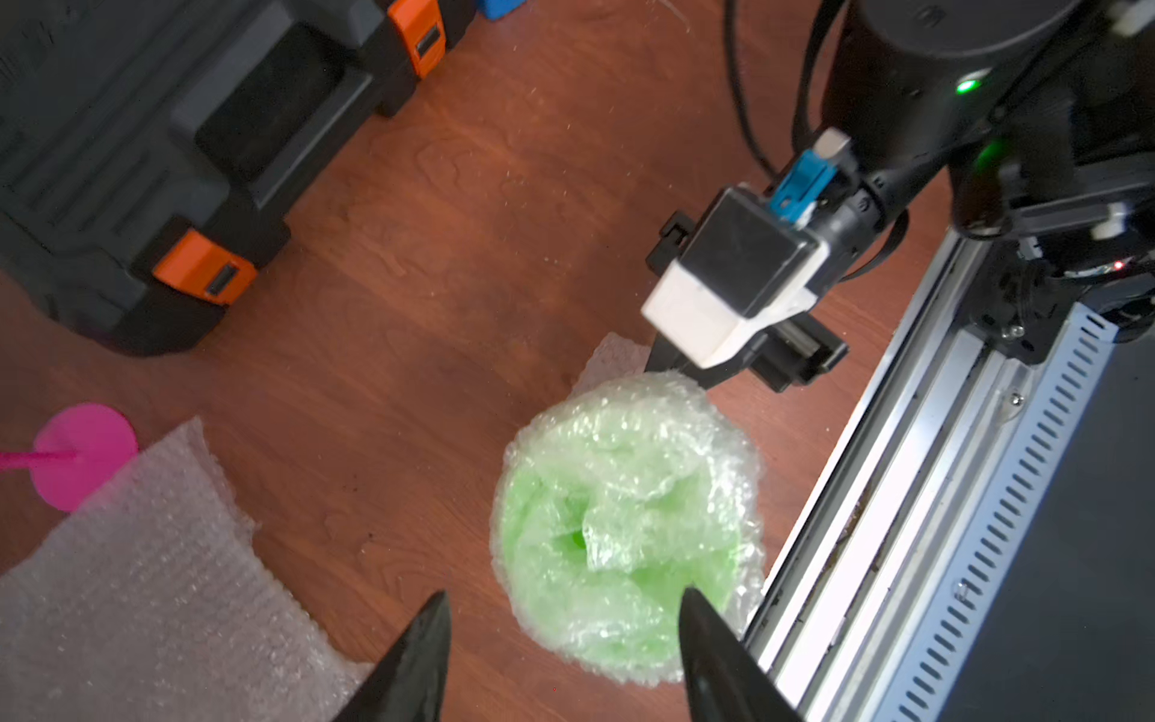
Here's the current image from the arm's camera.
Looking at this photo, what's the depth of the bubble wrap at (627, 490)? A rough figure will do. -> Measured from the camera, the bubble wrap at (627, 490) is 14 cm away.
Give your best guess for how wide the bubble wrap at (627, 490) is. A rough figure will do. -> To grasp the bubble wrap at (627, 490), the gripper must open about 9 cm.
